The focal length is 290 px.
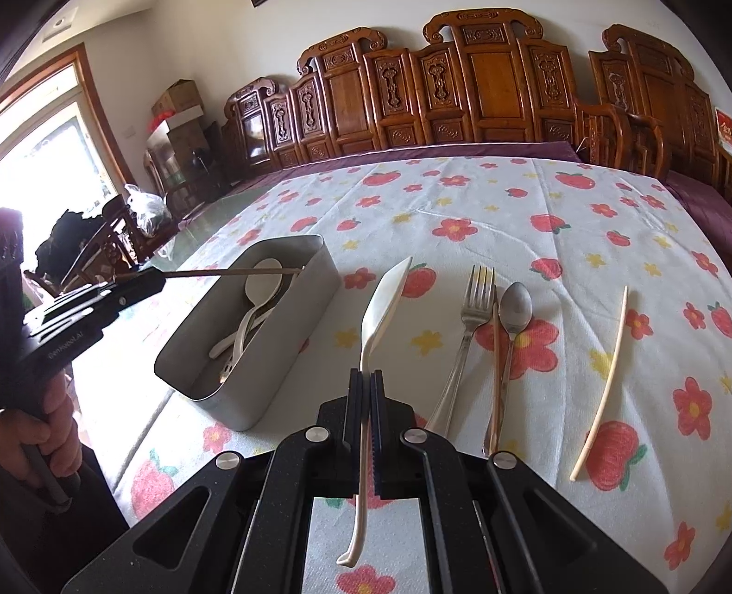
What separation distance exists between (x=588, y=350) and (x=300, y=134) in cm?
162.4

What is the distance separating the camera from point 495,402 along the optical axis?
0.167 m

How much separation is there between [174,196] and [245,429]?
1.788m

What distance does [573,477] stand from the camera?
11.0 cm

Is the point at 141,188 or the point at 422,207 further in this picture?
the point at 141,188

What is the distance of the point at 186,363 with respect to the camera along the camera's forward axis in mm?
255

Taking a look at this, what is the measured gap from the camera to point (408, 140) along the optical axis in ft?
3.781

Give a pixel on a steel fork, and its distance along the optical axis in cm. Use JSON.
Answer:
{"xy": [474, 316], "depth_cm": 22.9}

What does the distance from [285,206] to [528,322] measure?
1.758 feet

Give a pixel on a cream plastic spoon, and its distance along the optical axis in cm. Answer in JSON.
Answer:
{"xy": [383, 302], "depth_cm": 13.6}

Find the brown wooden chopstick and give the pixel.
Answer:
(228, 273)

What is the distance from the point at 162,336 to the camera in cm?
35.3

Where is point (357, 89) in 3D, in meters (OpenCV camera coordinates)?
(-0.040, -1.002, 1.110)

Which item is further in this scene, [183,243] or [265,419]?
[183,243]

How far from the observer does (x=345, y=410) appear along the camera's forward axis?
92 millimetres

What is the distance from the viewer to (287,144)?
1.449m

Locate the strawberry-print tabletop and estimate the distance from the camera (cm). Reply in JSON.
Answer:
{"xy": [576, 237], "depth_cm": 26.5}

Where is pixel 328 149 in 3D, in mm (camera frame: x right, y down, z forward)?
(-197, -778, 1354)

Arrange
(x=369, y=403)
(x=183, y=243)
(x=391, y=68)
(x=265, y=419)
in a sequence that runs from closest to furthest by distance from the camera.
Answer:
(x=369, y=403), (x=265, y=419), (x=183, y=243), (x=391, y=68)

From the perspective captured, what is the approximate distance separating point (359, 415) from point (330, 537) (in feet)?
0.379

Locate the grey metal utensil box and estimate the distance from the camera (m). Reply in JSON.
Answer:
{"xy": [293, 330], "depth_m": 0.244}

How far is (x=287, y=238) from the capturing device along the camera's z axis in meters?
0.323
